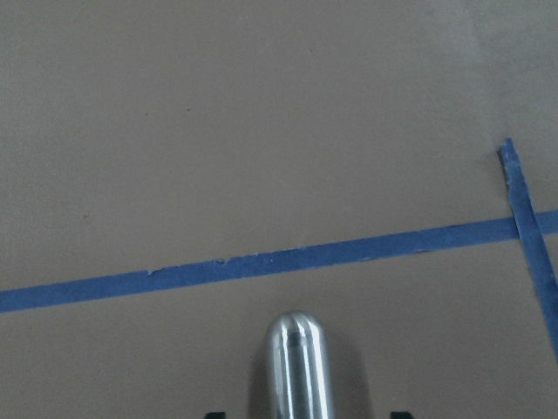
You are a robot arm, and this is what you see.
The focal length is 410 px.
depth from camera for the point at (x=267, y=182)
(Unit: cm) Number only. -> 18.9
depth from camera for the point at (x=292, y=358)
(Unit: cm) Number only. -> 16.3
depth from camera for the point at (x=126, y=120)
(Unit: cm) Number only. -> 20.1
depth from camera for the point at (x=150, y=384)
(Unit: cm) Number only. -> 16.9
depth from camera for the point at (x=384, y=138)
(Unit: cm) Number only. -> 19.1
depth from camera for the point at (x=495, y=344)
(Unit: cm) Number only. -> 16.5
